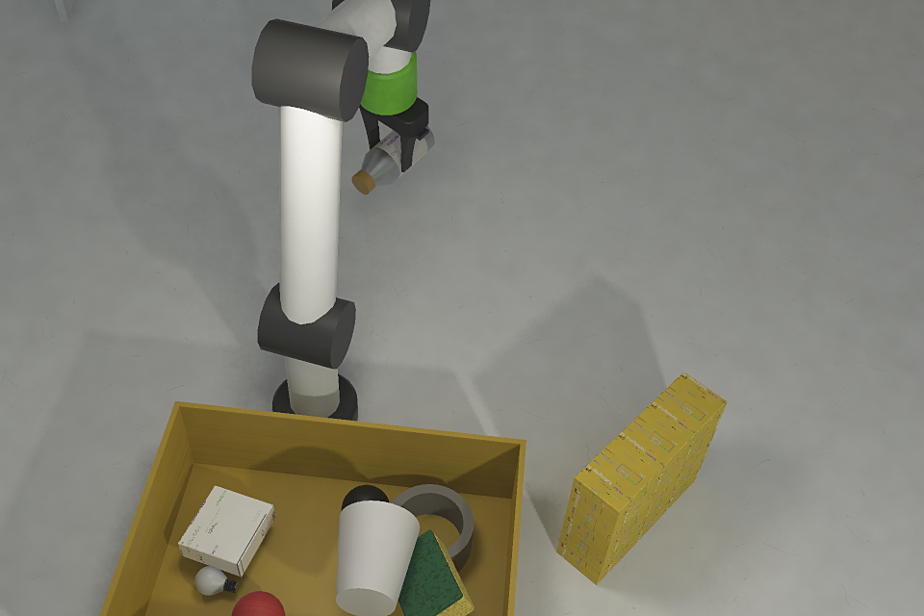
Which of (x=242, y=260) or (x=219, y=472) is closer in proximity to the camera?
(x=219, y=472)

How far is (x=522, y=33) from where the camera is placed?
1905 mm

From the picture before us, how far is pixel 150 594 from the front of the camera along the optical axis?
1.138 m

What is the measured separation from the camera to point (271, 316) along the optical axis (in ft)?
3.765

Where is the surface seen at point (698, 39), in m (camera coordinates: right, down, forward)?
(0.438, -0.497, 1.918)

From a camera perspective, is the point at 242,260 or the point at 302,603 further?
the point at 242,260

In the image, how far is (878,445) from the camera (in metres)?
1.328

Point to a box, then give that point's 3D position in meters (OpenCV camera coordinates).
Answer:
(227, 530), at (-0.259, 0.246, 1.143)

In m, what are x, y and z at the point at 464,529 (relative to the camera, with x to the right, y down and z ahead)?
(0.003, 0.249, 1.161)

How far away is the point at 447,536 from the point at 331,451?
167 millimetres

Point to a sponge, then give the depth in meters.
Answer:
(433, 582), 1.063 meters

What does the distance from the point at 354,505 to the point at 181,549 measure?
8.54 inches

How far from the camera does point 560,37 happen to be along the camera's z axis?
1.903 metres

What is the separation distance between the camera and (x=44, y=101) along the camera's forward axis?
1.707m

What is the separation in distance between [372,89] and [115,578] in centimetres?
59.9

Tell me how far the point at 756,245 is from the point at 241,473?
82.8 cm

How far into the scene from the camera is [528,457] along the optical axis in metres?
1.290

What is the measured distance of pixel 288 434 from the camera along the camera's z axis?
1191mm
